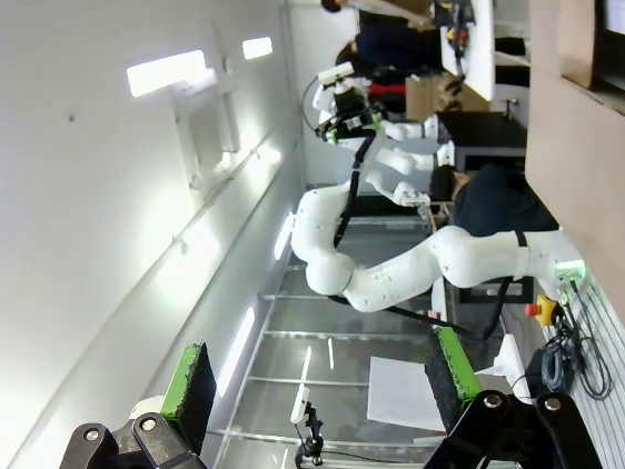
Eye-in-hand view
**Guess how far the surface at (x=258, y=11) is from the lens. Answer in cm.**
466.2 centimetres.

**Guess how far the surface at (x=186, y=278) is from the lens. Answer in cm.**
309.1 centimetres.

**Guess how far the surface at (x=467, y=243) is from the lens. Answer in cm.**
89.9 centimetres.

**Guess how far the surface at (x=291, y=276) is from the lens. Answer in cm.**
526.4 centimetres.

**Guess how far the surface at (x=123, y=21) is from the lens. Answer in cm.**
230.1 centimetres.

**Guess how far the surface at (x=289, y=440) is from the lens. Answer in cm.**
309.6 centimetres.

